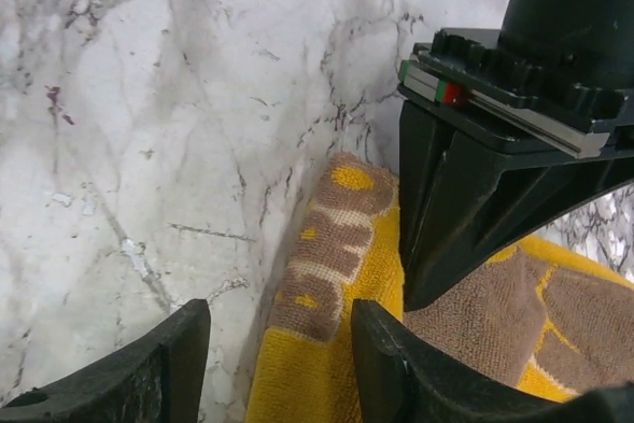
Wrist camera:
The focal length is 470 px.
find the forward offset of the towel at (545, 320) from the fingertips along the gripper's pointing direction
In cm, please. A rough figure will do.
about 3 cm

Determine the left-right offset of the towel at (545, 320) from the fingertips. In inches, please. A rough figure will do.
5 in to the right

